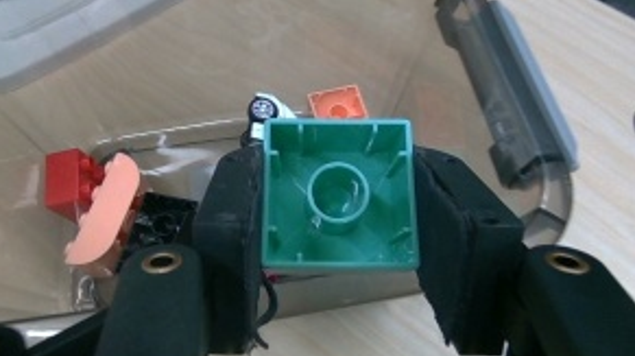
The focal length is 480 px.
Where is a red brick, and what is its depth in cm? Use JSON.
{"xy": [73, 180], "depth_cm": 25.6}
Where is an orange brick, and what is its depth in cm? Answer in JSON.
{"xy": [337, 99], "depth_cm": 29.4}
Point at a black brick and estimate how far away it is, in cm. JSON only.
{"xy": [156, 217], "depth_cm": 25.5}
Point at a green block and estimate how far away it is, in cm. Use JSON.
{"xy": [337, 193], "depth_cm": 11.2}
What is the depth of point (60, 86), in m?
0.26
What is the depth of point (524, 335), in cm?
7.0
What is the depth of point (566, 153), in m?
0.16
